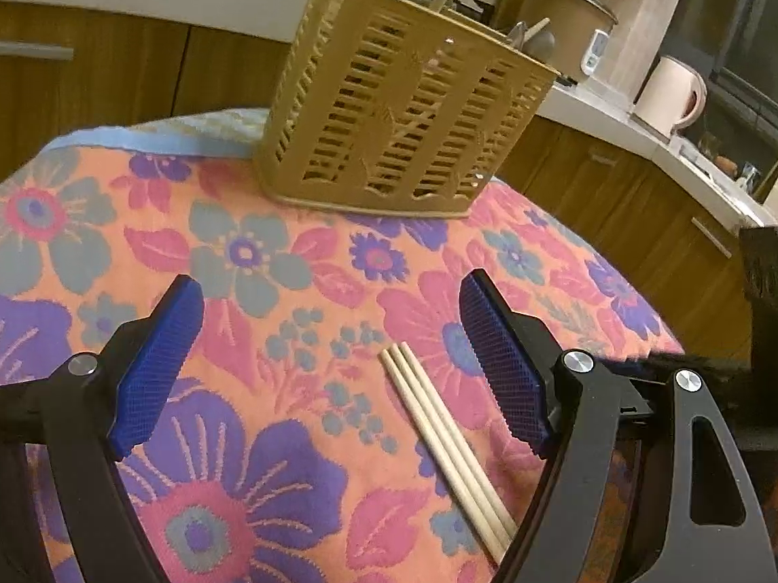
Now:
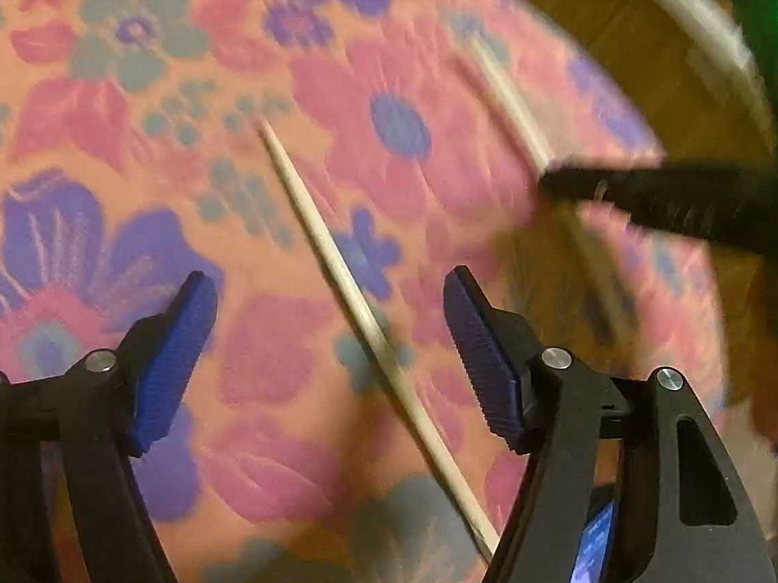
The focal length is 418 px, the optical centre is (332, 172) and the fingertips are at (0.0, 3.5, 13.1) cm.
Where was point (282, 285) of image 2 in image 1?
[392, 481]
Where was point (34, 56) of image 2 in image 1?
[153, 261]
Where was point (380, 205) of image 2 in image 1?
[455, 415]
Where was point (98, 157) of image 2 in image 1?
[231, 373]
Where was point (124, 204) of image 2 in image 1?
[260, 417]
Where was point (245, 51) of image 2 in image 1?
[341, 284]
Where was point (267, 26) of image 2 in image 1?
[355, 261]
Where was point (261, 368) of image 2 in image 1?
[377, 541]
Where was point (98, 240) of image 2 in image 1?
[241, 447]
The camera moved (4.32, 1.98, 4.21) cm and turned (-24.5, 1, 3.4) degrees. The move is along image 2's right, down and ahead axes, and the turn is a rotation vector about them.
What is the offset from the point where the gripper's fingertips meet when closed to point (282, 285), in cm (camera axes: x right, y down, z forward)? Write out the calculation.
In image 1: (392, 481)
Lens distortion: too large to triangulate
Depth by eye ≈ 13.4 cm
Right of the camera = (x - centre x) × depth / focal length = (282 - 332) × 13.4 / 418 = -1.6 cm
Down from the camera = (y - centre y) × depth / focal length = (285 - 172) × 13.4 / 418 = 3.6 cm
From the fingertips = (right, down, depth) - fingertips = (-1.6, 3.6, 13.4) - (0.0, 3.5, 13.1) = (-1.6, 0.1, 0.3) cm
Is that point where the fingertips would close? yes
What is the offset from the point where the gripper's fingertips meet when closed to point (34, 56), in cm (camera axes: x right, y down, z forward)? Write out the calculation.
In image 1: (153, 261)
Lens distortion: too large to triangulate
Depth by eye ≈ 14.7 cm
Right of the camera ≈ -13.3 cm
Down from the camera ≈ -5.2 cm
From the fingertips = (right, down, depth) - fingertips = (-13.3, -5.2, 14.7) - (0.0, 3.5, 13.1) = (-13.3, -8.7, 1.6) cm
Is that point where the fingertips would close? no
